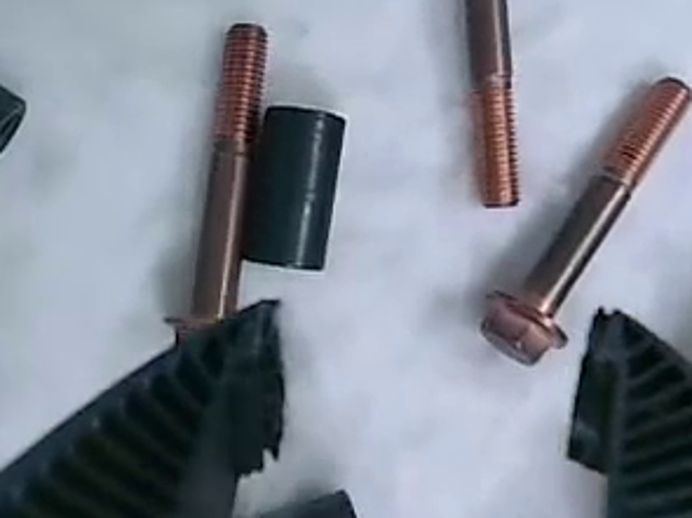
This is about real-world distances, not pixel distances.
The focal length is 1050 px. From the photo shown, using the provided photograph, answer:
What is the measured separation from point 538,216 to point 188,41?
0.290 feet

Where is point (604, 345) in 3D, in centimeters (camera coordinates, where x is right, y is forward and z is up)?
(2.9, 12.1, -1.0)

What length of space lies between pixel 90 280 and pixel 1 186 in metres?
0.028

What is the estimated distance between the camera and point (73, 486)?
0.324 ft

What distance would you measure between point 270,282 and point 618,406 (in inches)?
5.26

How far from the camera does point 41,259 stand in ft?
0.755

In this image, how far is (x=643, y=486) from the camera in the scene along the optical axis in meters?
0.098

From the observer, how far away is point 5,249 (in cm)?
22.9

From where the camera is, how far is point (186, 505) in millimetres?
102

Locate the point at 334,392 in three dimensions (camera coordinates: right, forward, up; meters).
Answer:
(-0.003, 0.237, -0.029)

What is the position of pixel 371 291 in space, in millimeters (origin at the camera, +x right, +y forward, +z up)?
(6, 238, -7)

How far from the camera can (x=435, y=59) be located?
0.239m

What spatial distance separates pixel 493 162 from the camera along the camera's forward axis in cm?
23.3

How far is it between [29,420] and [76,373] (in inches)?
0.53

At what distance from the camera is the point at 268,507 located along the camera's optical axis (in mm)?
236

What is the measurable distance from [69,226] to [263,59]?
0.183ft

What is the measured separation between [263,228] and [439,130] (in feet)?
0.158

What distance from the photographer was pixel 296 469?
0.237 metres
